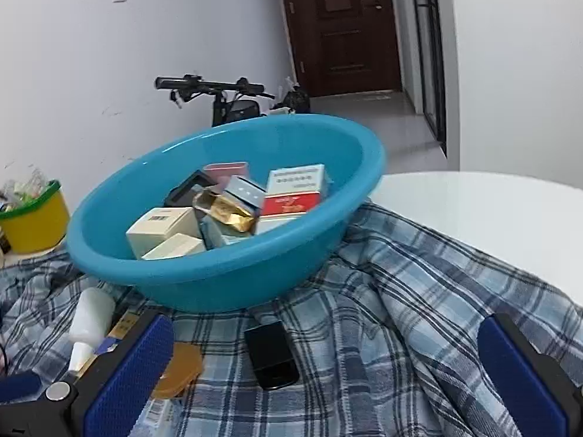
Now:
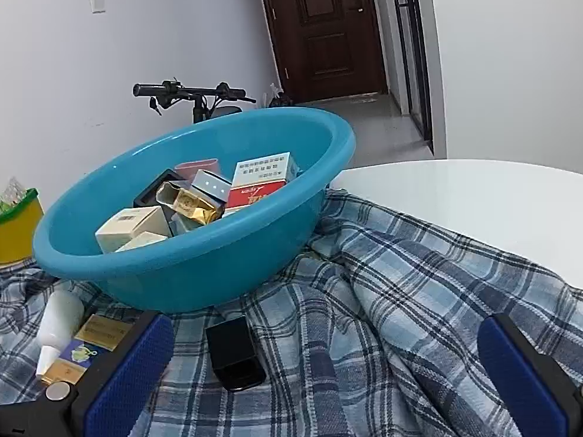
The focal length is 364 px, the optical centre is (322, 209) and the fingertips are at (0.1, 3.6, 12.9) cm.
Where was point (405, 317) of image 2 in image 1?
[430, 327]
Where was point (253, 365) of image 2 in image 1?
[289, 366]
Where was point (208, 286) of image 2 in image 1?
[243, 290]
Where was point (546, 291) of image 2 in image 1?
[554, 308]
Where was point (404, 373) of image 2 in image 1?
[428, 377]
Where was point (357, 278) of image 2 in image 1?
[385, 288]
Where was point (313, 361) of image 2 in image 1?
[347, 365]
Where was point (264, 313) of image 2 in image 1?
[297, 317]
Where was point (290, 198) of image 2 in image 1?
[328, 215]
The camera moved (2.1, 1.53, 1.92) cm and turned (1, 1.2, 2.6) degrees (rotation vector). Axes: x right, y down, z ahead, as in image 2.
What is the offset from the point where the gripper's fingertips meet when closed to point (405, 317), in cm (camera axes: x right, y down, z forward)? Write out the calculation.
In image 1: (430, 327)
Lens distortion: too large to triangulate
Depth ≈ 21.1 cm
Right of the camera ≈ 5.0 cm
Down from the camera ≈ 6.6 cm
From the fingertips = (right, down, depth) - fingertips = (5.0, 6.6, 21.1) - (0.1, 3.6, 12.9) = (4.9, 3.0, 8.2) cm
Between the fingers? no
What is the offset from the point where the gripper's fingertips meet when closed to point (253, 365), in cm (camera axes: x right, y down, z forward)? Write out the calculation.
In image 1: (289, 366)
Lens distortion: too large to triangulate
Depth ≈ 20.7 cm
Right of the camera ≈ -4.3 cm
Down from the camera ≈ 9.6 cm
From the fingertips = (right, down, depth) - fingertips = (-4.3, 9.6, 20.7) - (0.1, 3.6, 12.9) = (-4.4, 6.0, 7.8) cm
Between the fingers? no
